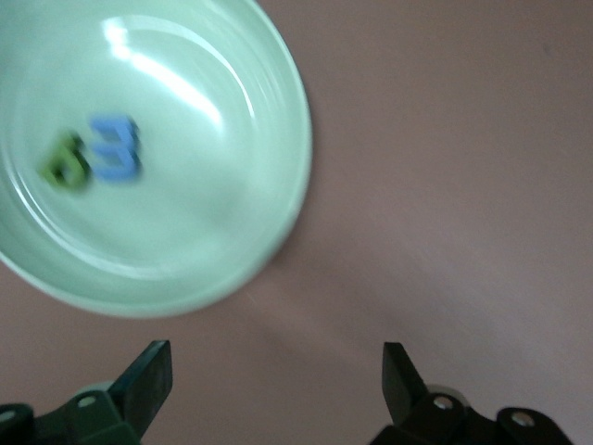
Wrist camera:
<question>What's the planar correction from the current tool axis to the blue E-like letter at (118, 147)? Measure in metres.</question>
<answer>0.097 metres left; 0.104 metres up</answer>
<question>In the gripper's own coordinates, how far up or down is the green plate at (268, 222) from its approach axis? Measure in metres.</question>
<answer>0.060 metres up</answer>
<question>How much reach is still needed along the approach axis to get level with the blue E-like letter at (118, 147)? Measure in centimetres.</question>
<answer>5.5 centimetres</answer>
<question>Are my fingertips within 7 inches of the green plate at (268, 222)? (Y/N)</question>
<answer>Y</answer>
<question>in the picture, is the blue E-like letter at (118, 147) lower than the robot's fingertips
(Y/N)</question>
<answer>N</answer>
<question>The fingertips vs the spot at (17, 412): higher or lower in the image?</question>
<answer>higher</answer>
